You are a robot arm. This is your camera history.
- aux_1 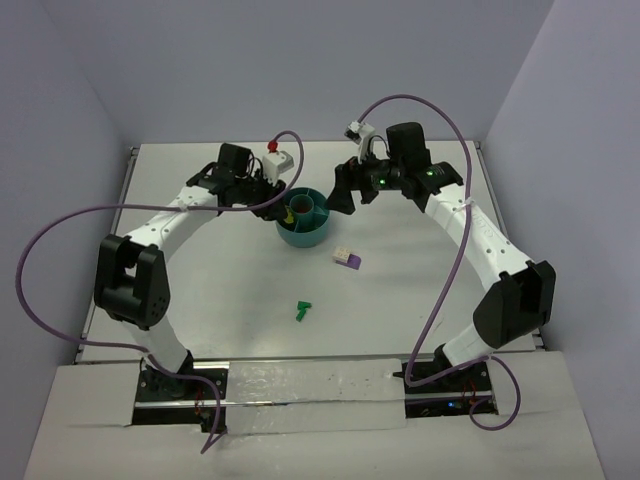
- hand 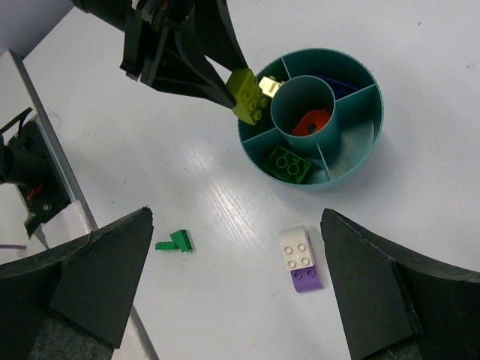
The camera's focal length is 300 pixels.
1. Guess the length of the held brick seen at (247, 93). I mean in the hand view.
Measured end to end, the held brick seen at (247, 93) is approximately 5.4 centimeters.
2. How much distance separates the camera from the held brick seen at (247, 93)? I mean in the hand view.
The distance from the camera to the held brick seen at (247, 93) comes out to 27.8 centimeters.
